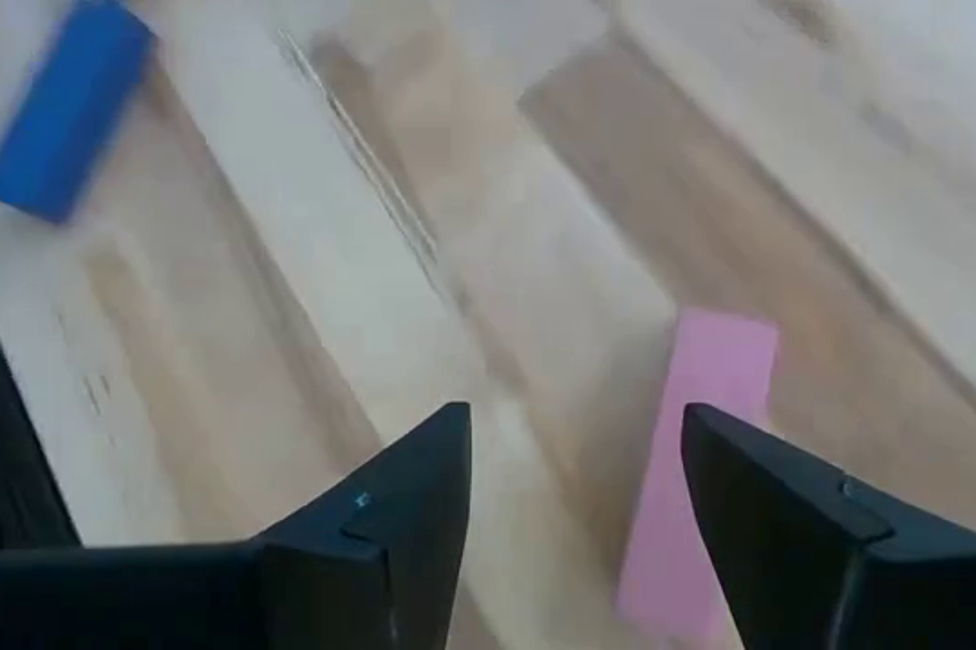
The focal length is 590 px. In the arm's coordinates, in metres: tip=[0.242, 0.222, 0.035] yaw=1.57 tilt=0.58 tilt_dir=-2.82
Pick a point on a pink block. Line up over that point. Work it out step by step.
Pink block: at (669, 513)
Spot straight below the gripper: (612, 428)
Offset right in the image ≈ 0.014 m
Offset up in the image ≈ -0.021 m
Image right, in the arm's axes = (cos(yaw), sin(yaw)) = (cos(1.57), sin(1.57)) = (0.001, 1.000)
Image up, in the arm's axes = (-sin(yaw), cos(yaw)) = (-1.000, 0.001)
Move = offset right × image right + offset up × image up = 0.014 × (0.001, 1.000) + (-0.021) × (-1.000, 0.001) = (0.021, 0.014) m
New position = tip + move = (0.242, 0.222) + (0.021, 0.014) = (0.263, 0.236) m
Distance to move = √(0.021² + 0.014²) = 0.025 m
Lined up before the move (within 0.02 m)? 0.025 ≥ 0.02, so no
